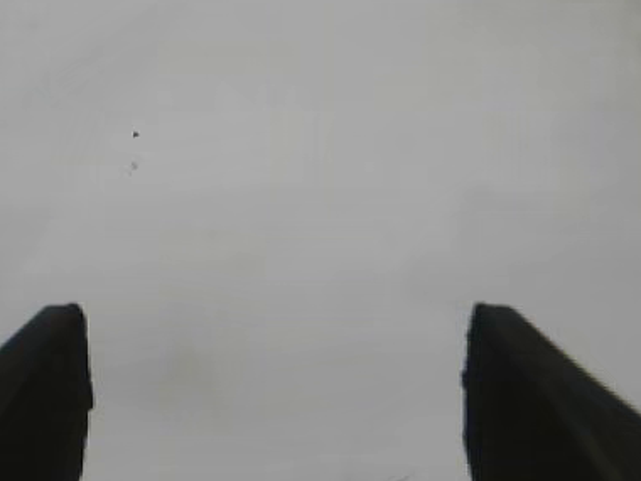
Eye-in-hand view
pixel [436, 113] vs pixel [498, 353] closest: pixel [498, 353]
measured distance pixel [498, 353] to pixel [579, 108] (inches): 13.4
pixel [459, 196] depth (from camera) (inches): 15.8
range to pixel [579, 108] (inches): 16.7
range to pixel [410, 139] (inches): 16.6
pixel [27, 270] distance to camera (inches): 15.5
